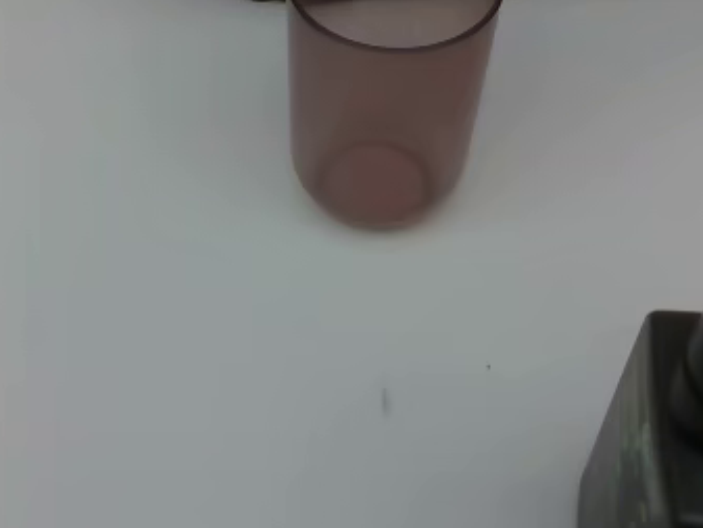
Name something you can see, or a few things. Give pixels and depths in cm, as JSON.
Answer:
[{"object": "cup", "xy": [393, 65], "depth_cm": 37.1}, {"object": "pump bottle", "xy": [701, 516], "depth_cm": 26.9}]

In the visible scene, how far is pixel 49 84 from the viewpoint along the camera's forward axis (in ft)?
1.58

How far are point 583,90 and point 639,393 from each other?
0.706 feet

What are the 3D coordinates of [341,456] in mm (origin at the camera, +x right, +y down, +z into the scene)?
(-3, 58, 386)

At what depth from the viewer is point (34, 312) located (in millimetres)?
415

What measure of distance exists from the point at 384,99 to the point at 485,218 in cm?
8.3

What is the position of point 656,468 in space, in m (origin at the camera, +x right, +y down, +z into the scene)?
(0.066, 0.044, 0.282)

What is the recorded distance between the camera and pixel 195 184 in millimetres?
454

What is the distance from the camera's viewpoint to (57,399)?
1.291 ft

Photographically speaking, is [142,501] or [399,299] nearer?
[142,501]

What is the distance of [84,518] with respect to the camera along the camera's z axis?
14.51 inches

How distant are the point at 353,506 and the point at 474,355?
0.222 ft

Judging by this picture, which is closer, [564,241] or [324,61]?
[324,61]

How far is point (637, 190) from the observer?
46.0 cm

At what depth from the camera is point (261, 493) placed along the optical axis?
376 millimetres

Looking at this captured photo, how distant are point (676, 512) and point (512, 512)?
0.11 metres

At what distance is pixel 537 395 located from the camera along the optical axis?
0.40 meters

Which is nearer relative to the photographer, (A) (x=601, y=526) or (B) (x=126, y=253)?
(A) (x=601, y=526)
